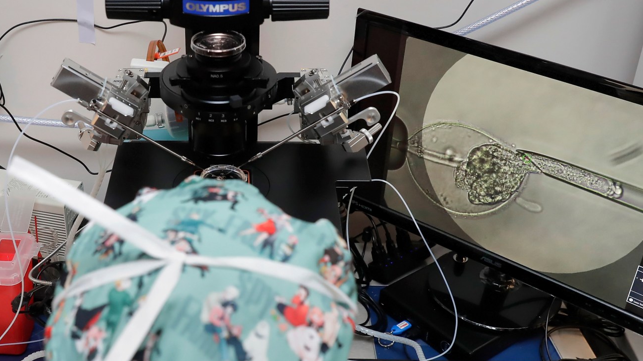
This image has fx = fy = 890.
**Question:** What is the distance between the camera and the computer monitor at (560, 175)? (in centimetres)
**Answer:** around 110.4 cm

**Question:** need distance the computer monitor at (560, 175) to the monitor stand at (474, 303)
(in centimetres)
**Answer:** around 25.3 cm

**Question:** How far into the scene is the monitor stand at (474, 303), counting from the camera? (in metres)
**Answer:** around 1.273 m

